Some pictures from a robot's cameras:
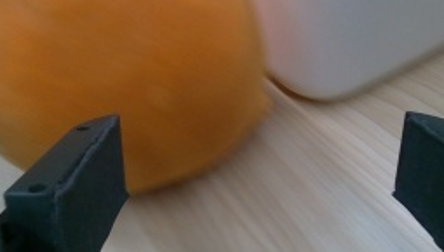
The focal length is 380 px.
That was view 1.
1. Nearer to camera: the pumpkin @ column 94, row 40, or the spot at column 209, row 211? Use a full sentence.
Of the two, the pumpkin @ column 94, row 40 and the spot at column 209, row 211, the one nearest the camera is the pumpkin @ column 94, row 40.
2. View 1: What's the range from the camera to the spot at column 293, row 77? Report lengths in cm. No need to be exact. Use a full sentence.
Looking through the camera, the spot at column 293, row 77 is about 21 centimetres away.
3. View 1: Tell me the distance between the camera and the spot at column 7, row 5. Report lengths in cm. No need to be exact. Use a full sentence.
Relative to the camera, the spot at column 7, row 5 sits at a depth of 12 centimetres.
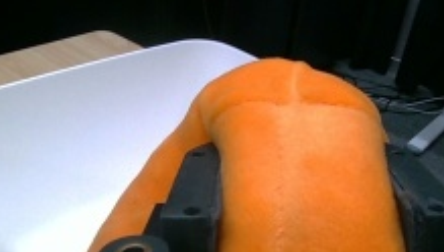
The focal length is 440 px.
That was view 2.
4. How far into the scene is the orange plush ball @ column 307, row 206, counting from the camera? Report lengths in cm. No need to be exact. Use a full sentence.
The image puts the orange plush ball @ column 307, row 206 at a depth of 8 centimetres.
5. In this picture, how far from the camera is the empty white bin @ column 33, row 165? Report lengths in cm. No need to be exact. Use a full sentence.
From where the picture was taken, the empty white bin @ column 33, row 165 is about 35 centimetres away.
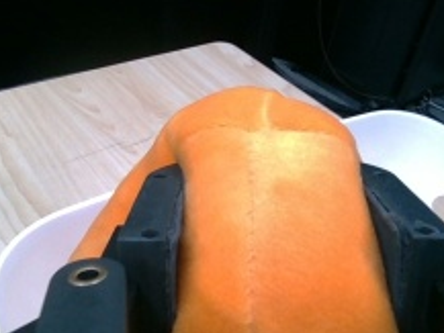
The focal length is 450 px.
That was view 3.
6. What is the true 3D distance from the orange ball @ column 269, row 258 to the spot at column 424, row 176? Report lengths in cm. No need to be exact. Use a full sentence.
The distance of the orange ball @ column 269, row 258 from the spot at column 424, row 176 is about 24 centimetres.
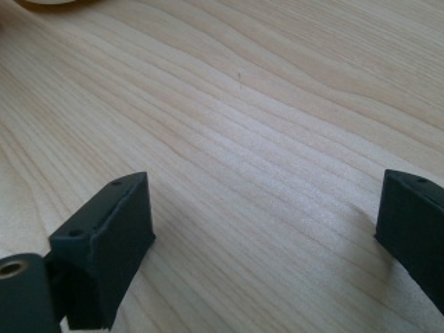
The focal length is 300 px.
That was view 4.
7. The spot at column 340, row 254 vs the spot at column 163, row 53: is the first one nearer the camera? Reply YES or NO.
YES.
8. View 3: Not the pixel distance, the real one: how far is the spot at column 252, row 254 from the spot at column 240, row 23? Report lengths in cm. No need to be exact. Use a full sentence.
The spot at column 252, row 254 and the spot at column 240, row 23 are 145 centimetres apart.
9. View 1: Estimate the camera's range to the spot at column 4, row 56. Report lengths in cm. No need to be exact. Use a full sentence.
The camera is separated from the spot at column 4, row 56 by 13 centimetres.
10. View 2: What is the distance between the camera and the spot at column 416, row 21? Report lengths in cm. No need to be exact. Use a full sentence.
The estimated depth of the spot at column 416, row 21 from the camera is 192 centimetres.
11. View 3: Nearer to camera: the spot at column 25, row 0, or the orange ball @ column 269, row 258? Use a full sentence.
Of the spot at column 25, row 0 and the orange ball @ column 269, row 258, the camera is closer to the orange ball @ column 269, row 258.
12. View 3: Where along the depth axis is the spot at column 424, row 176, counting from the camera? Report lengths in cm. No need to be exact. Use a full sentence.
The depth of the spot at column 424, row 176 is 28 centimetres.
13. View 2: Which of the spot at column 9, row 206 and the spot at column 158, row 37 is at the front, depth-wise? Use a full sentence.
Looking at the spot at column 9, row 206 and the spot at column 158, row 37, what sits nearer the lens is the spot at column 9, row 206.
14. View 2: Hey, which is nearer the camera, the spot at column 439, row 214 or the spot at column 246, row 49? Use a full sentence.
Measured from the camera, the closer of the spot at column 439, row 214 and the spot at column 246, row 49 is the spot at column 439, row 214.
